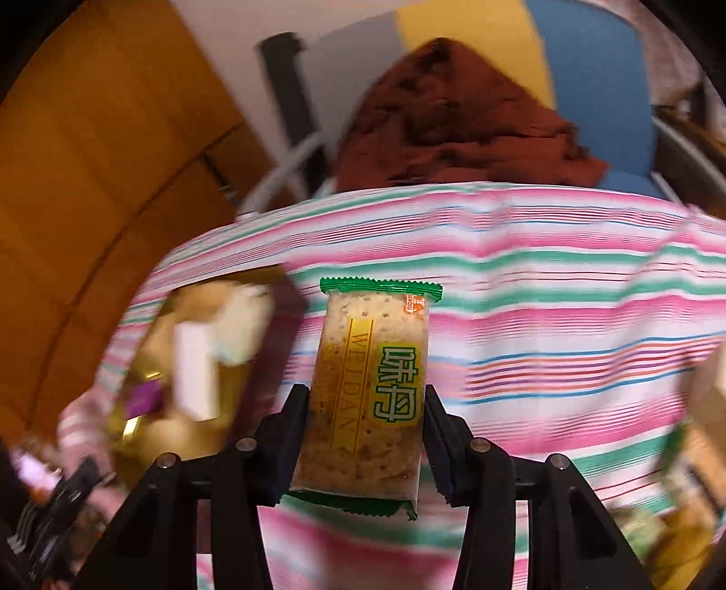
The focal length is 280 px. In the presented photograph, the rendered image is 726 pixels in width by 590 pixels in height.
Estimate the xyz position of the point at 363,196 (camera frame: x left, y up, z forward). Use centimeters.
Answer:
(-0.3, 17.3, 37.2)

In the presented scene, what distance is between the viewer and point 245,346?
26.2 centimetres

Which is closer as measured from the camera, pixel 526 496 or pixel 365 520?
pixel 526 496

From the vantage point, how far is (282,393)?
23.4cm

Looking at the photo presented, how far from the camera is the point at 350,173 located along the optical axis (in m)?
0.705

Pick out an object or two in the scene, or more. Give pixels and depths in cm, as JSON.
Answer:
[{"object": "blurred gold tray", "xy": [168, 443], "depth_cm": 25.6}, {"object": "green-edged cracker packet", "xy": [367, 390], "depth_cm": 11.2}]

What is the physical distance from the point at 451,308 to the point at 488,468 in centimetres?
16.9

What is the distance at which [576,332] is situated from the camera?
6.39 inches

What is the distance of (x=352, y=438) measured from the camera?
103mm

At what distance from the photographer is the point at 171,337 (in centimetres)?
28.9

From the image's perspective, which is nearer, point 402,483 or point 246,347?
point 402,483

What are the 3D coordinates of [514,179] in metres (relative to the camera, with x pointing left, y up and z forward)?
(-0.269, 0.243, 0.392)

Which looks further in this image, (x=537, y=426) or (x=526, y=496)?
(x=537, y=426)

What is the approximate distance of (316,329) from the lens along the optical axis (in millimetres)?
262

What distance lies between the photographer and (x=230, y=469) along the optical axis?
0.211 ft

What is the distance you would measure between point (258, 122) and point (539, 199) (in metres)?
1.360

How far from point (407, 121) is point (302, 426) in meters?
0.787

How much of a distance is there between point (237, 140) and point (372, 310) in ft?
4.414
